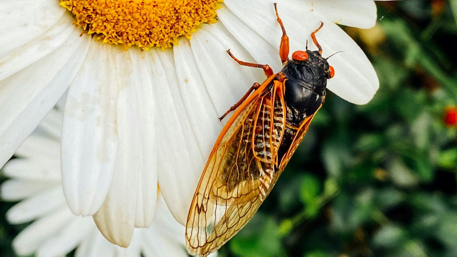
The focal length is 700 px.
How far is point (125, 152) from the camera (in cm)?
10.9
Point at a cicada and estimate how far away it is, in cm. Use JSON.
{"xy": [257, 146], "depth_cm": 11.1}
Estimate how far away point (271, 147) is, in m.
0.112
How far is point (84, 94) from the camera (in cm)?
10.8
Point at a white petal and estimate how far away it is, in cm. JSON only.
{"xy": [126, 161], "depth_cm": 10.9}
